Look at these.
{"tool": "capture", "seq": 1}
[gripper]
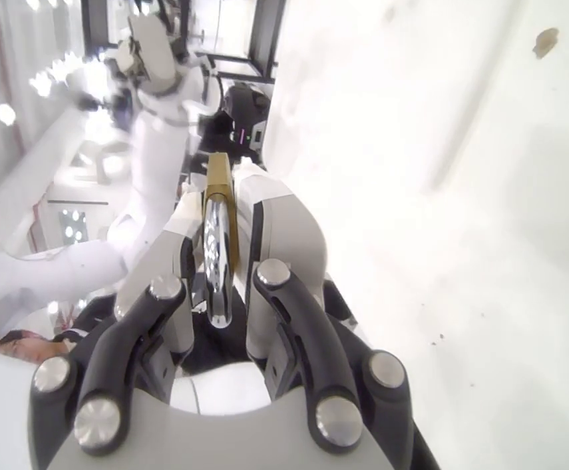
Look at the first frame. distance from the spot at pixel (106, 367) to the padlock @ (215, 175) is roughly 7.0 cm
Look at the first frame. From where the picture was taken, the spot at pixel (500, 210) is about 19.5 cm away.
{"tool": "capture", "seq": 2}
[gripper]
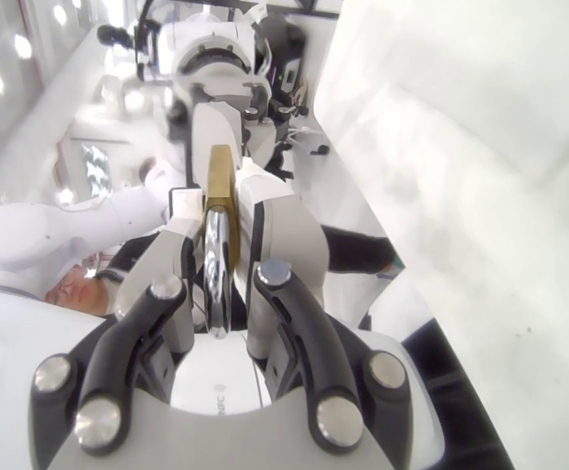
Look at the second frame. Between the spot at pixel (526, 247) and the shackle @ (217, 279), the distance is 22.8 cm.
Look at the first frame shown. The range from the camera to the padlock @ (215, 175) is 11.3 cm.
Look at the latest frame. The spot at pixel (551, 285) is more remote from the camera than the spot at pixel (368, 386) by 14.4 cm.
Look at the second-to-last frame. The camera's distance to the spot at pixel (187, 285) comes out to 8.9 cm.
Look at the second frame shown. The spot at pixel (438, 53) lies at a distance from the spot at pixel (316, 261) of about 28.9 cm.
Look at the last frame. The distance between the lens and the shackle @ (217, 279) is 9.5 cm.
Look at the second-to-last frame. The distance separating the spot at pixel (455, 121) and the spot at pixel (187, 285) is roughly 20.6 cm.
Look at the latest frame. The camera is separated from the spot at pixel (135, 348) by 7.0 cm.
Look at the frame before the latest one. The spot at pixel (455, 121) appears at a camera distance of 21.6 cm.
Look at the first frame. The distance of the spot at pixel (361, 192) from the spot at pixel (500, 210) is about 13.3 cm.
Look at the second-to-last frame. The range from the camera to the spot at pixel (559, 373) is 16.8 cm.
